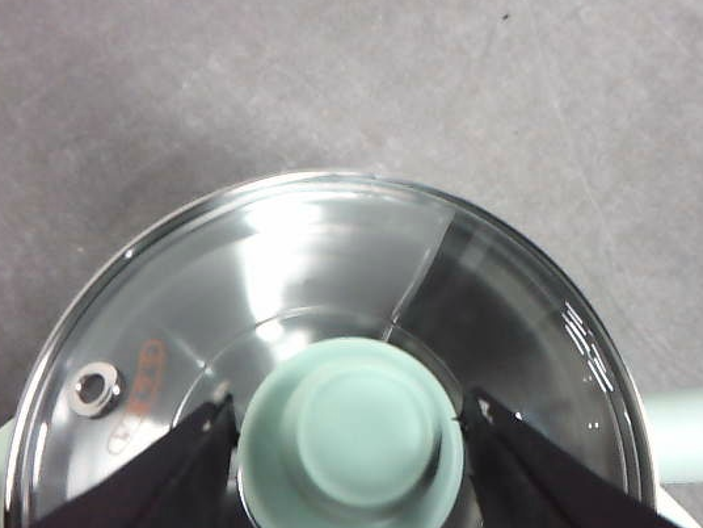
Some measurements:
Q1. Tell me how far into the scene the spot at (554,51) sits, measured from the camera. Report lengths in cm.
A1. 39.0 cm

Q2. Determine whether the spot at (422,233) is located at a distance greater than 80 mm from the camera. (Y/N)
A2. Y

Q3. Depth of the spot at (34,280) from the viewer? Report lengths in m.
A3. 0.303 m

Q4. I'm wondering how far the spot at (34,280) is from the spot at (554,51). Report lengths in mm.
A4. 338 mm

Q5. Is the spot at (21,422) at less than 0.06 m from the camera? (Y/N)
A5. N

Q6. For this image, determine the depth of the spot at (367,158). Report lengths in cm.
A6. 34.8 cm

